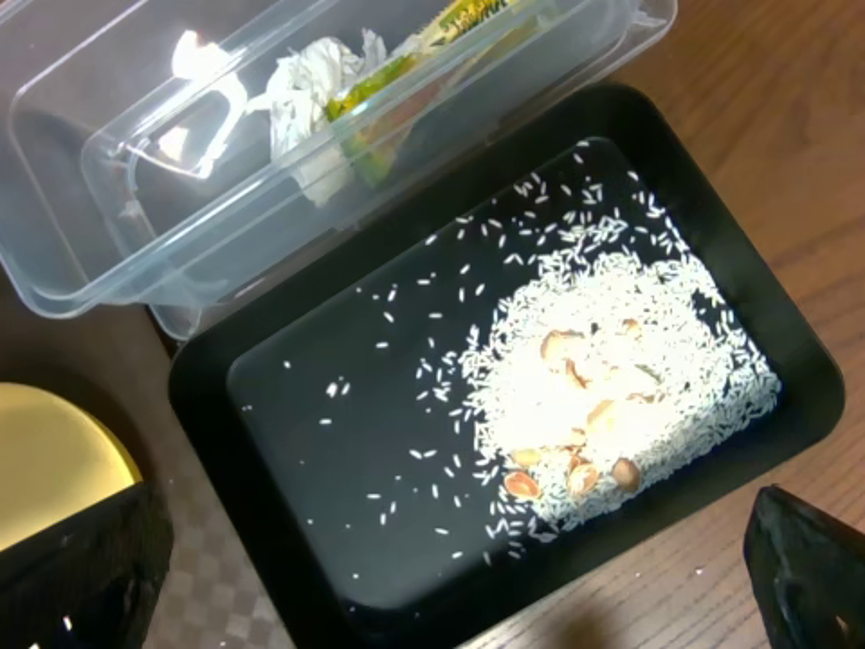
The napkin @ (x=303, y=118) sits twenty-five centimetres from the gripper's fingertips.
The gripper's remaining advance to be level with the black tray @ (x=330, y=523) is sixteen centimetres.
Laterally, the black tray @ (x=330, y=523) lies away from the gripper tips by six centimetres to the left.
